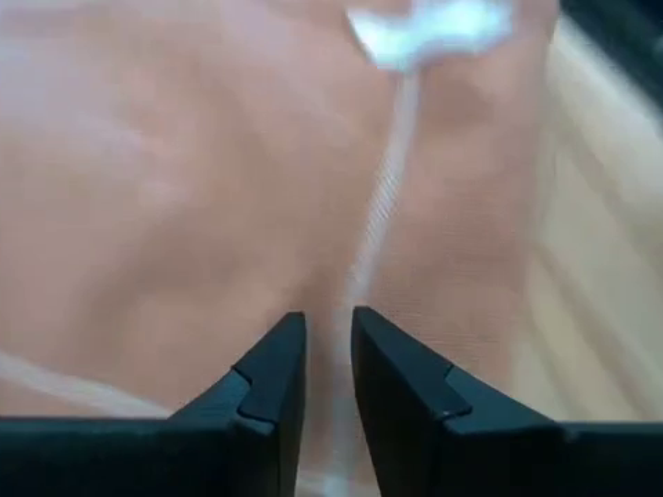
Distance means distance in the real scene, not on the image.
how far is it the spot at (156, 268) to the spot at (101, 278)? 14 millimetres
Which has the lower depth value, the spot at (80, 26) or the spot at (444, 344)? the spot at (444, 344)
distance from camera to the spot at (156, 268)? 107 millimetres
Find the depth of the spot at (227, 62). 131 millimetres
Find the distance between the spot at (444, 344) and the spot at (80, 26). 145 millimetres
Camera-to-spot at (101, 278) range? 105 millimetres
